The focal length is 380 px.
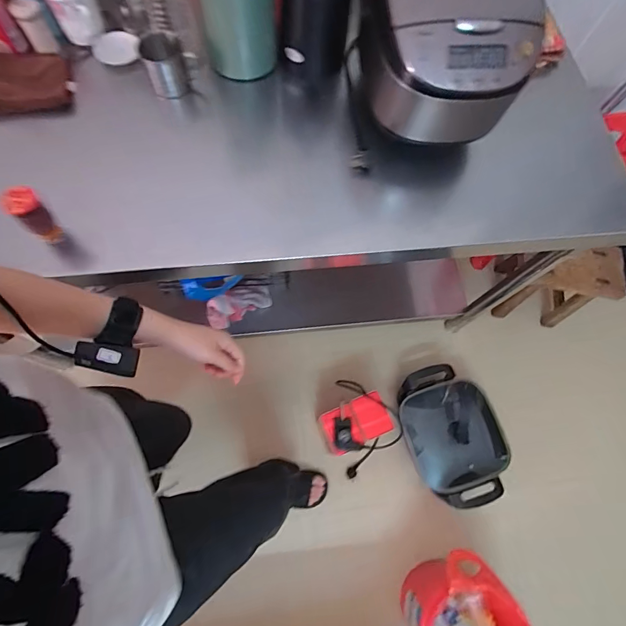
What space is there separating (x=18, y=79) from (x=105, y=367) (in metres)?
0.67

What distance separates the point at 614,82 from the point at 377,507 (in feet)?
5.07

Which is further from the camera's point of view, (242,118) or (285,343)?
(285,343)

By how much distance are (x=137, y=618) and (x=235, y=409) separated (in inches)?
30.86

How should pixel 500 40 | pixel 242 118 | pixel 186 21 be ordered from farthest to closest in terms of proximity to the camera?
pixel 242 118, pixel 186 21, pixel 500 40

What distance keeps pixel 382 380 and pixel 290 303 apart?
0.42m

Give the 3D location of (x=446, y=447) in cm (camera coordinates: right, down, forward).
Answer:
(42.6, 43.0, 123.3)

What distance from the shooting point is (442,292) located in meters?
1.64

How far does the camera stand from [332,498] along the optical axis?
1232 mm

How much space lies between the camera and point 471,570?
0.98 meters

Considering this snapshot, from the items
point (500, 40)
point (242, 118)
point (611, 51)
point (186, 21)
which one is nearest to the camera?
point (500, 40)

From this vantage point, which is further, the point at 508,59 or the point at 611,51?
the point at 611,51

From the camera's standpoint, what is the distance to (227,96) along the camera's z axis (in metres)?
0.79

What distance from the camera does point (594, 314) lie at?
1475 millimetres

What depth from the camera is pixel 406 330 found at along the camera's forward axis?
1365mm

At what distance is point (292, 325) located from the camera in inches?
48.90

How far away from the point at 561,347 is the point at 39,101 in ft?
5.64

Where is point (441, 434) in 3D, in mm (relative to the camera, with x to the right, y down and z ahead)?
(415, 396, 1250)

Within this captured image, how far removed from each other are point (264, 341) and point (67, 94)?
0.82 m

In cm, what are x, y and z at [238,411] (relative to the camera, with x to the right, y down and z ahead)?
(-24.7, 32.1, 123.7)

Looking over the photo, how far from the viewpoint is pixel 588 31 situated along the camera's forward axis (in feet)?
3.65

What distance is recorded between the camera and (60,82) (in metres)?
0.73

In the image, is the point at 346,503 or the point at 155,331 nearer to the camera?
the point at 155,331
